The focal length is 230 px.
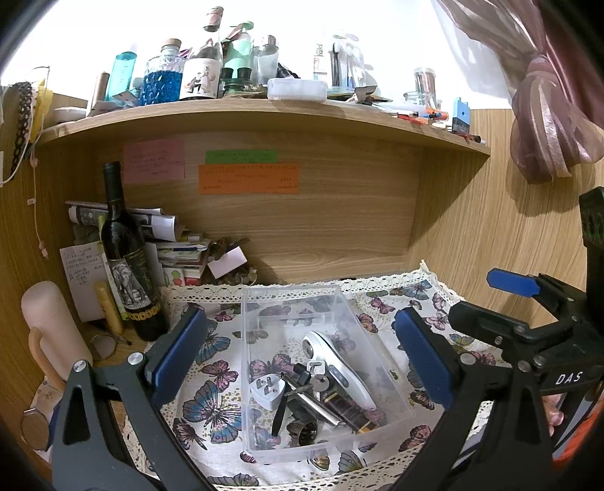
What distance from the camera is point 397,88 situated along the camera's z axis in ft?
1.422

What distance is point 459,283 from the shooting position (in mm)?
406

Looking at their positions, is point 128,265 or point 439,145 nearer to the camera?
point 128,265

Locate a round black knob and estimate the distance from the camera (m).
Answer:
(305, 431), 0.189 m

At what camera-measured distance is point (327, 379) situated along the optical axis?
25.6 centimetres

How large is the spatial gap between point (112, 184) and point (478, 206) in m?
0.614

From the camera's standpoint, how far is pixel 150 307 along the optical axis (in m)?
0.295

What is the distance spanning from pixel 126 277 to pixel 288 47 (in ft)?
1.601

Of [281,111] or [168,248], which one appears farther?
[168,248]

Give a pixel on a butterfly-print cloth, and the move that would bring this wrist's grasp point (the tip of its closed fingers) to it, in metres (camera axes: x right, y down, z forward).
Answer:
(211, 397), offset (-0.113, 0.158, 0.099)

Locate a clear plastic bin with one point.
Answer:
[393,382]

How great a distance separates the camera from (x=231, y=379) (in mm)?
262

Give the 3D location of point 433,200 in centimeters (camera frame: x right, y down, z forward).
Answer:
(31.3, -10.3, 48.3)

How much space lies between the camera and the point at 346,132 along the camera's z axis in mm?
379

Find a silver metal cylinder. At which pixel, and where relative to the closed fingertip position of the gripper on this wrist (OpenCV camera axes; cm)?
(315,406), offset (1.6, 15.6, 9.3)

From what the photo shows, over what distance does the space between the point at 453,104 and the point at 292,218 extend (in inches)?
17.25

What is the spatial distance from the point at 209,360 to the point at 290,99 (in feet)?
1.157

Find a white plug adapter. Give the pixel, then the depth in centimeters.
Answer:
[266,391], 22.6 centimeters

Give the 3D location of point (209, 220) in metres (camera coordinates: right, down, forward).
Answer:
(-0.191, -0.047, 0.451)

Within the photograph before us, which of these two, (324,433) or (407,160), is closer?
(324,433)

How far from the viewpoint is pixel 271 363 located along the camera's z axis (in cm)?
29.8

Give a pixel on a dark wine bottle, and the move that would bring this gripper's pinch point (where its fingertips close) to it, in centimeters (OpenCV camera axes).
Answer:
[128, 260], offset (-24.0, -1.2, 12.5)

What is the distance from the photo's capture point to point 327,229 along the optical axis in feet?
1.708
